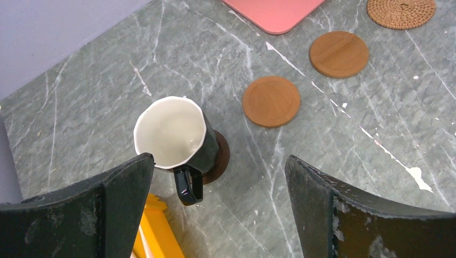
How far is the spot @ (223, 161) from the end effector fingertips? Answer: 19.8 cm.
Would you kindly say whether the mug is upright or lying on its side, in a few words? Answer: Upright, with its top open
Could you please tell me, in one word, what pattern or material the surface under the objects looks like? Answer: Marble
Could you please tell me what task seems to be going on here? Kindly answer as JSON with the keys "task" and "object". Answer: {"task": "picking up or placing a mug on a coaster", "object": "mug"}
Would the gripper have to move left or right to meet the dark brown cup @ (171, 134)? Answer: Left.
